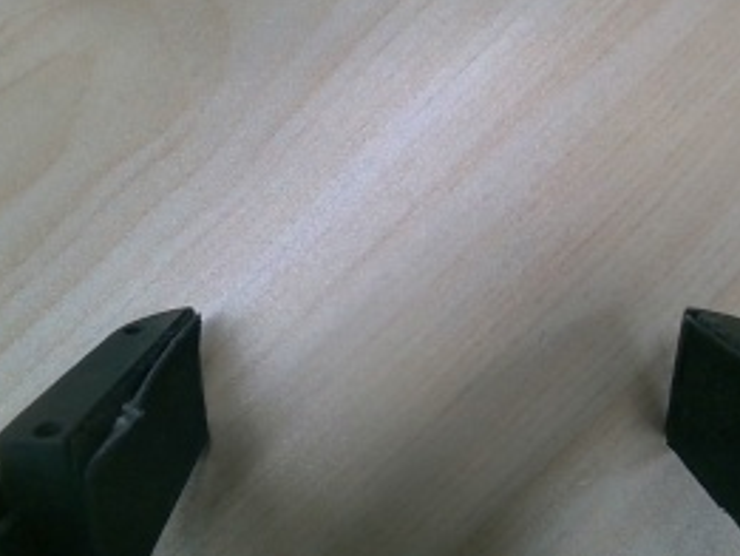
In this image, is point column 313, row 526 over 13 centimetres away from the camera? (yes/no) no
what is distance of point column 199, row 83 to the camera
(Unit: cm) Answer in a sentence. The photo places point column 199, row 83 at a depth of 11.1 centimetres.
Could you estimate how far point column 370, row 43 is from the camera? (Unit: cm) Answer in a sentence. The camera's distance to point column 370, row 43 comes out to 11.3 centimetres.
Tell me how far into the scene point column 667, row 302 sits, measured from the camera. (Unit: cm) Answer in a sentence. From the viewpoint of this photo, point column 667, row 302 is 10.7 centimetres away.
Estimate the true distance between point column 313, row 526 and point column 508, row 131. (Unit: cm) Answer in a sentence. The real-world distance between point column 313, row 526 and point column 508, row 131 is approximately 7.6 centimetres.
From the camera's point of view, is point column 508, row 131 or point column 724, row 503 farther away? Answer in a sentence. Between point column 724, row 503 and point column 508, row 131, the more distant from the lens is point column 508, row 131.
